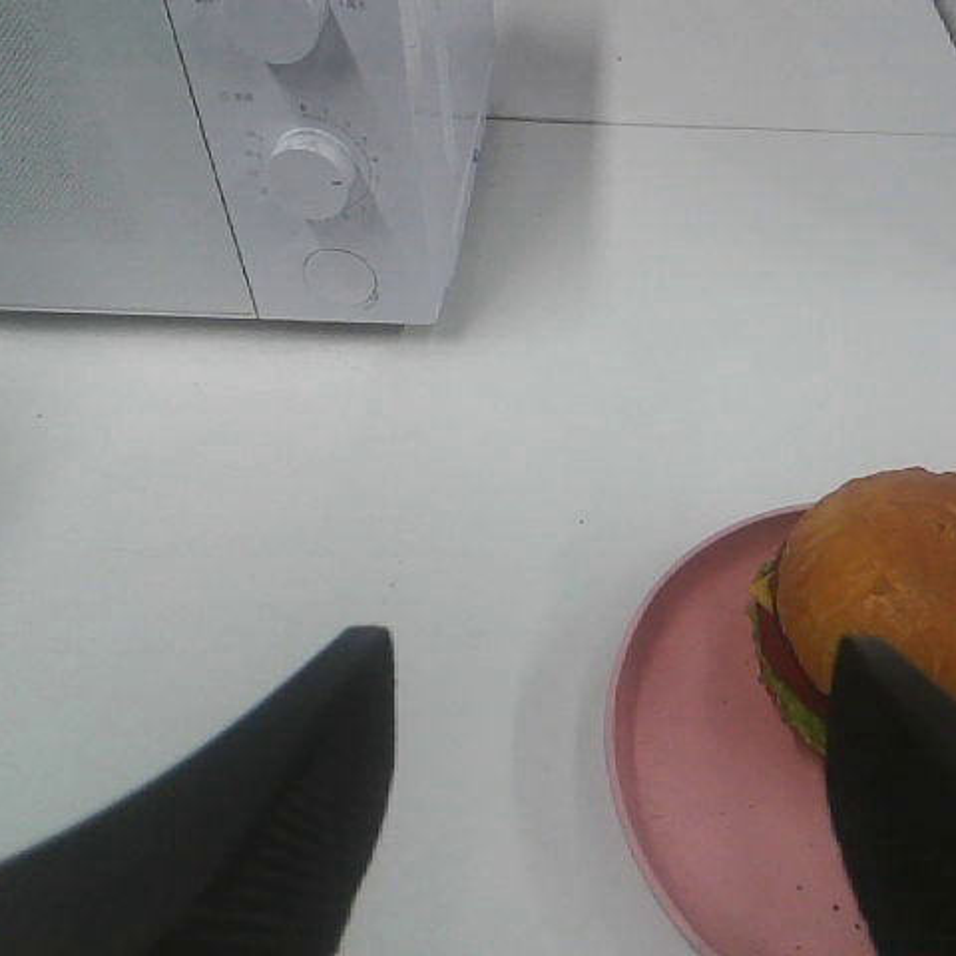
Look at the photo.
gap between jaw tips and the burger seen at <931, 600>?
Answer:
0.192m
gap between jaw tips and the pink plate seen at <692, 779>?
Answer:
0.237m
